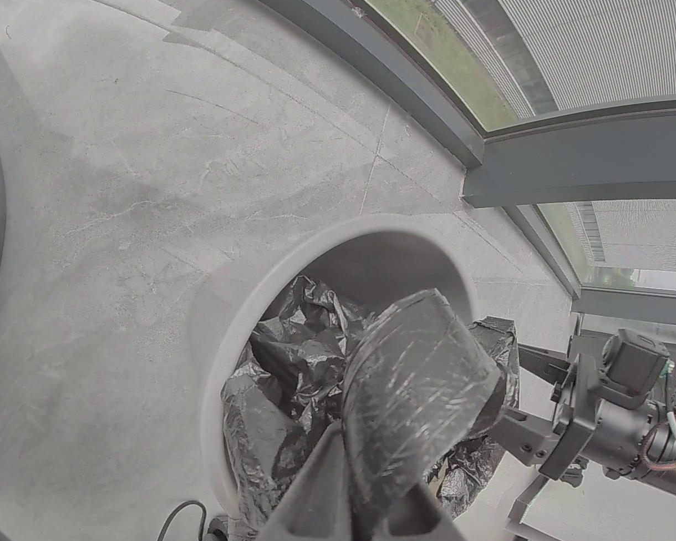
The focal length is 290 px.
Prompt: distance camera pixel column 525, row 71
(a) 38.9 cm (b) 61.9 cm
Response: (a) 38.9 cm

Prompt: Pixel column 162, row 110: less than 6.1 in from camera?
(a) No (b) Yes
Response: (a) No

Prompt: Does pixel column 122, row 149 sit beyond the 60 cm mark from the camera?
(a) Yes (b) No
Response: (b) No

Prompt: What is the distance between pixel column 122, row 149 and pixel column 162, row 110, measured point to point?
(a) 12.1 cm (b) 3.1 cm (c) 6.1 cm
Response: (c) 6.1 cm

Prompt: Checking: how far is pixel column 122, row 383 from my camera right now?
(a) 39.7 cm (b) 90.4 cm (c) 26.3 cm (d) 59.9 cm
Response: (c) 26.3 cm

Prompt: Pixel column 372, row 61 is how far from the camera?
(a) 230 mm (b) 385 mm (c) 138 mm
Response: (b) 385 mm

